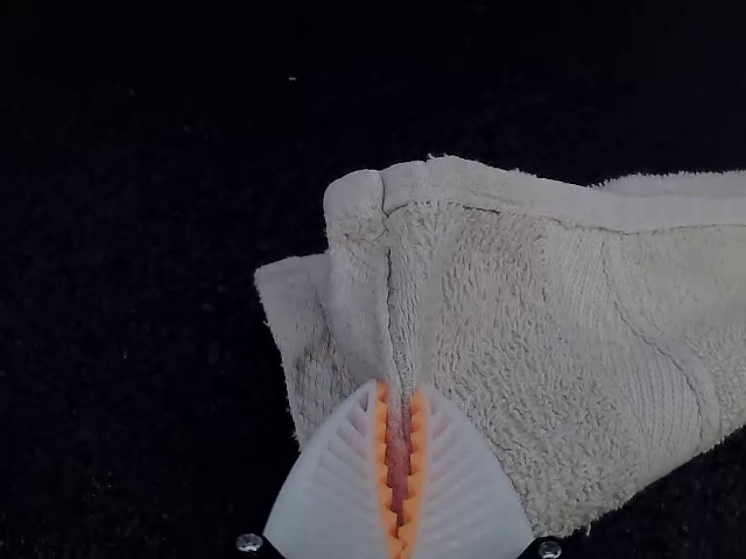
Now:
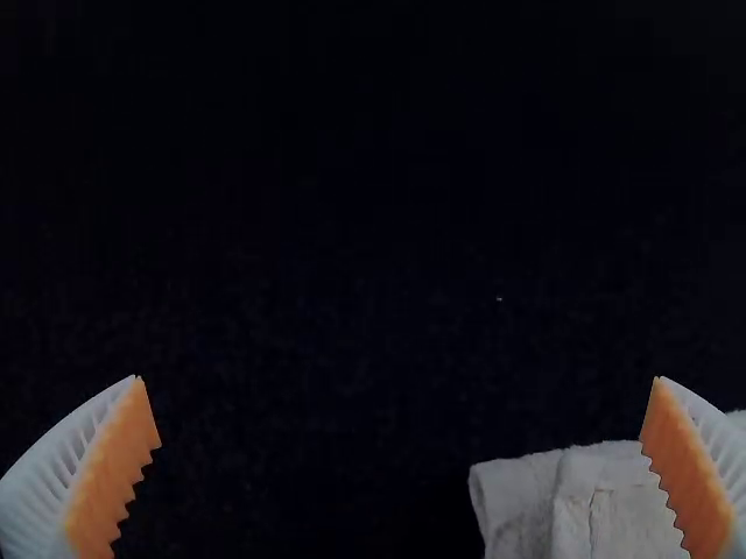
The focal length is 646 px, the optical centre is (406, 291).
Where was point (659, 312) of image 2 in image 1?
[509, 72]
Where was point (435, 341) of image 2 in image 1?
[214, 136]
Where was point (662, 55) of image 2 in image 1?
out of view
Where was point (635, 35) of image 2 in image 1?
out of view
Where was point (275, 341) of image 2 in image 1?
[43, 176]
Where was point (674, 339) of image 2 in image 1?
[533, 100]
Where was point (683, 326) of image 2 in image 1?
[545, 86]
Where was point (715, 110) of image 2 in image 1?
out of view
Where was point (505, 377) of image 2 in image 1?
[303, 163]
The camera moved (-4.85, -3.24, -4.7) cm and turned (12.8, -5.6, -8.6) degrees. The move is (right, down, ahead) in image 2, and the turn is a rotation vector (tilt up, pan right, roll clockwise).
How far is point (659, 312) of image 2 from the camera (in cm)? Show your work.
In image 1: (509, 72)
Lens distortion: too large to triangulate
Depth by eye ~ 27.9 cm
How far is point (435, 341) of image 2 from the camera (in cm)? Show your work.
In image 1: (214, 136)
Lens distortion: too large to triangulate
Depth by eye ~ 25.2 cm
